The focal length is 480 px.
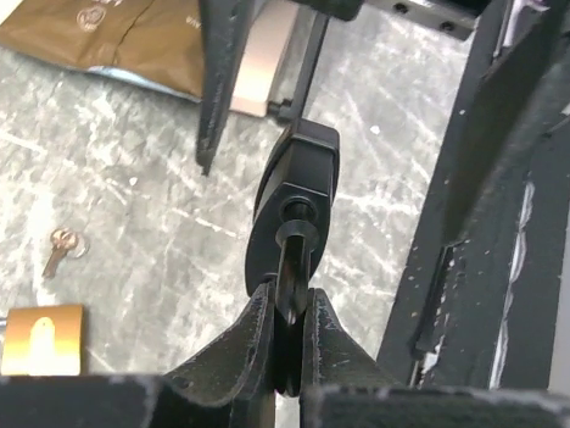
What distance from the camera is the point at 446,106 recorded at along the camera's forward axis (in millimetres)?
528

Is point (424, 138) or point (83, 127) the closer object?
point (83, 127)

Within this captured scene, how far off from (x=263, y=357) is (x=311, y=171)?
86 mm

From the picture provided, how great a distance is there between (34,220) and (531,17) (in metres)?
0.632

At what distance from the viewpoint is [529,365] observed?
0.409 meters

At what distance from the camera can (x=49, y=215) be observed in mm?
404

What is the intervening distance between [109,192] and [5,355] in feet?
0.494

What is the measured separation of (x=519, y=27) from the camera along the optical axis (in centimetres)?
61.1

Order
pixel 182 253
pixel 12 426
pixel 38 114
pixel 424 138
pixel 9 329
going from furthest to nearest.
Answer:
pixel 424 138 > pixel 38 114 > pixel 182 253 > pixel 9 329 > pixel 12 426

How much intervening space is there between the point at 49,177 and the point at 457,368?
0.387m

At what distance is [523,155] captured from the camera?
149mm

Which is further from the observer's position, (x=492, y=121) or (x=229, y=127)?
(x=229, y=127)

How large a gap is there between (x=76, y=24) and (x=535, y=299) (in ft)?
1.601

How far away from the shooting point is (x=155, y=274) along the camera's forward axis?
15.58 inches

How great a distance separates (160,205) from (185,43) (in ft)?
0.456

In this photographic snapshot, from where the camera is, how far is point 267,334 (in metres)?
0.102

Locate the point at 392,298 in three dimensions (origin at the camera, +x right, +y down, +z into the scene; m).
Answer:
(0.097, 0.076, 0.421)

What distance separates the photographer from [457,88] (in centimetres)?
54.4

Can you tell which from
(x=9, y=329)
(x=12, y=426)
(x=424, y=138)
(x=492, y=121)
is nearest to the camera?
(x=12, y=426)

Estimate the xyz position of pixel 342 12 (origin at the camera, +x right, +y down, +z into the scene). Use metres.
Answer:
(0.022, -0.077, 0.186)

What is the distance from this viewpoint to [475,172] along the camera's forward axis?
0.162m

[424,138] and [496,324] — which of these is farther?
[424,138]

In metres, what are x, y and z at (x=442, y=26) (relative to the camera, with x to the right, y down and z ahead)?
(0.062, -0.074, 0.187)
